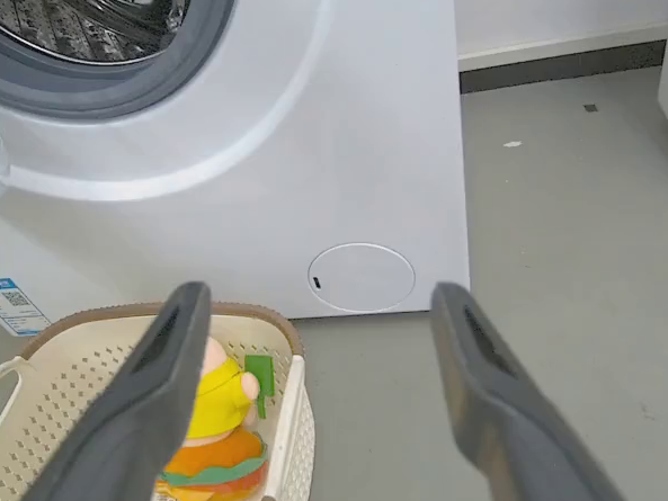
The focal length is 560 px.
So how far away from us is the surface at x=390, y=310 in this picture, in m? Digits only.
0.618
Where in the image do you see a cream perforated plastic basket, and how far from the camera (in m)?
x=42, y=396, 0.535 meters
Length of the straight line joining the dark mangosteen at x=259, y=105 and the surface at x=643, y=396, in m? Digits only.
not in frame
